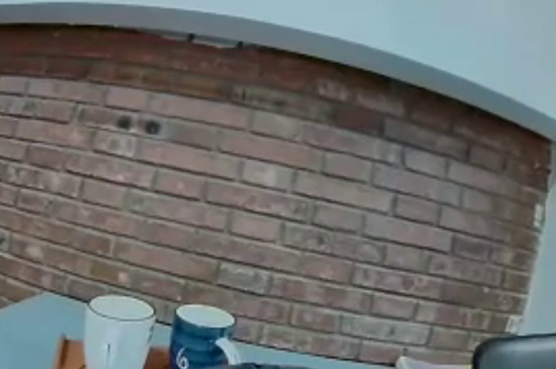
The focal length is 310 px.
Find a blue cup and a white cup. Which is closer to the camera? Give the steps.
Blue cup: pixel (198, 343), depth ≈ 33.5 cm
White cup: pixel (121, 324), depth ≈ 29.8 cm
Comparison: 29.8 < 33.5
Closer: white cup
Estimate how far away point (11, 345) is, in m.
0.422
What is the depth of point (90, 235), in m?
0.686
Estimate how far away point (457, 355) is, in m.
0.676
